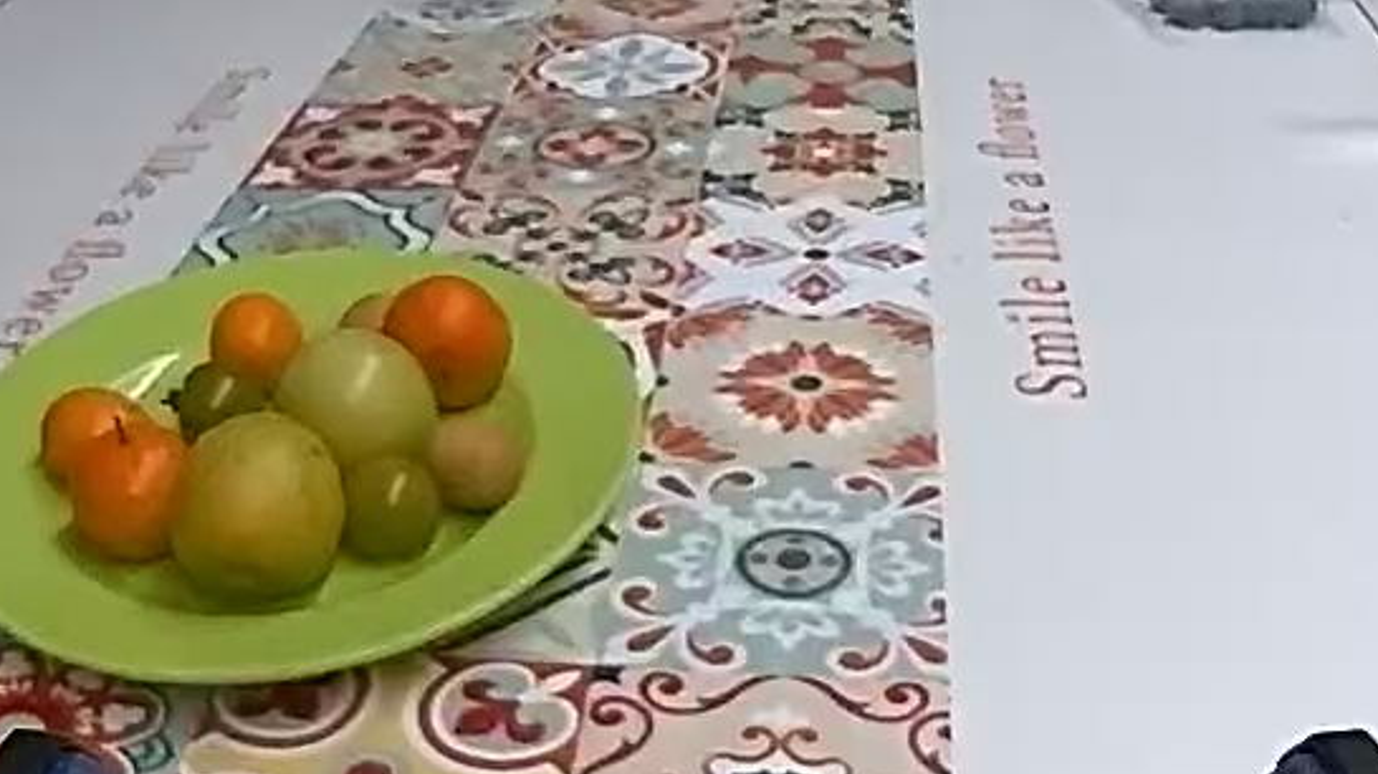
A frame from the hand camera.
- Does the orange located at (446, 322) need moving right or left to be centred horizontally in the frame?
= right
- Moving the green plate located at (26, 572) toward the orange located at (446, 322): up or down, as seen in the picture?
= up
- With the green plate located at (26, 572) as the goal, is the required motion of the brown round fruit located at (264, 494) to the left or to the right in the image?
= left
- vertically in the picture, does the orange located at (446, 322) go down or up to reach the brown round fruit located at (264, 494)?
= down
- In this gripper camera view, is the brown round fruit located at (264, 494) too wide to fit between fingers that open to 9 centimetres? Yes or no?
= No
